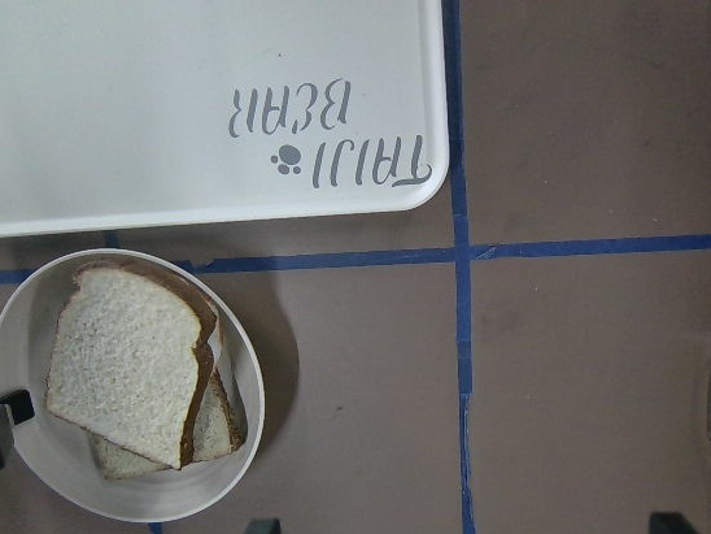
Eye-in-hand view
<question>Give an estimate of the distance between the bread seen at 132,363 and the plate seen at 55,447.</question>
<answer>10.9 cm</answer>
